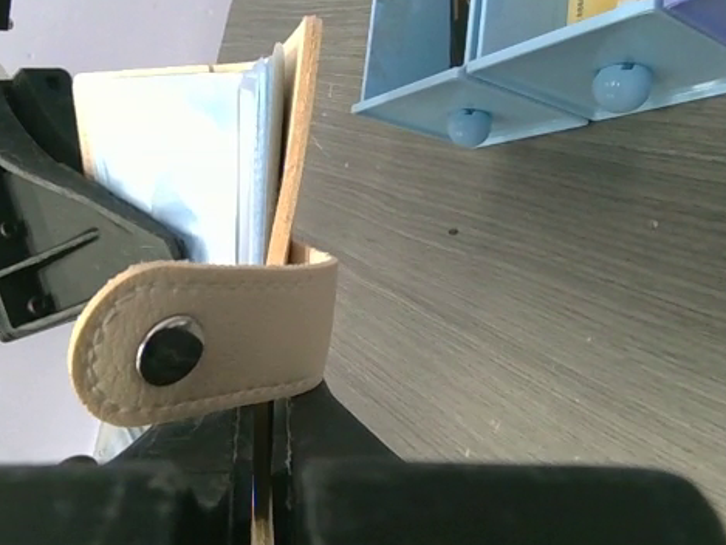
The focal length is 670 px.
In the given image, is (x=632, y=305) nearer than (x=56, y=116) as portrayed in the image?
No

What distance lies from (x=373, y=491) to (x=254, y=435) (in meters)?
0.059

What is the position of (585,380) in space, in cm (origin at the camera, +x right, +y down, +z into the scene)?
(9.1, 4.5, 29.0)

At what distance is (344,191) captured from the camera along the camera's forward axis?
0.455 meters

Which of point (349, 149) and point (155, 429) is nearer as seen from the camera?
point (155, 429)

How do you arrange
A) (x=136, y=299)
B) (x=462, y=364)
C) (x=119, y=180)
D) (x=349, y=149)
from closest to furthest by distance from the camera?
1. (x=136, y=299)
2. (x=119, y=180)
3. (x=462, y=364)
4. (x=349, y=149)

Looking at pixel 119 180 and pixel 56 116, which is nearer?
pixel 119 180

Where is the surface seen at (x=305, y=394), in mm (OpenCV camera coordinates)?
(-9, 19, 102)

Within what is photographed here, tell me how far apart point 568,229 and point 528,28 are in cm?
8.8

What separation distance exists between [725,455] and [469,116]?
16.3 centimetres

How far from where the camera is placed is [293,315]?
92mm

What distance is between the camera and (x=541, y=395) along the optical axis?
306mm

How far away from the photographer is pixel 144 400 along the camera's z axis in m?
0.076

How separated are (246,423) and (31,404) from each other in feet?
2.530

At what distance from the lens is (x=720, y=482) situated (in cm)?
24.3

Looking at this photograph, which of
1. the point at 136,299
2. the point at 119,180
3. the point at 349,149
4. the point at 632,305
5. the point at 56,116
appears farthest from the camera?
the point at 349,149

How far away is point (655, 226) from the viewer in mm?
276

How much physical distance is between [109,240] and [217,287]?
0.144m

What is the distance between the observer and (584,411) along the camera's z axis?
28.8cm

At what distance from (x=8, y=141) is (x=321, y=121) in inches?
11.50

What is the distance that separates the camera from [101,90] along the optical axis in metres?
0.202

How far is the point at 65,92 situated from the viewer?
0.255 meters

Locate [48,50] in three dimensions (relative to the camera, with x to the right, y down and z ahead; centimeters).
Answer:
(-32.0, -22.7, 64.6)
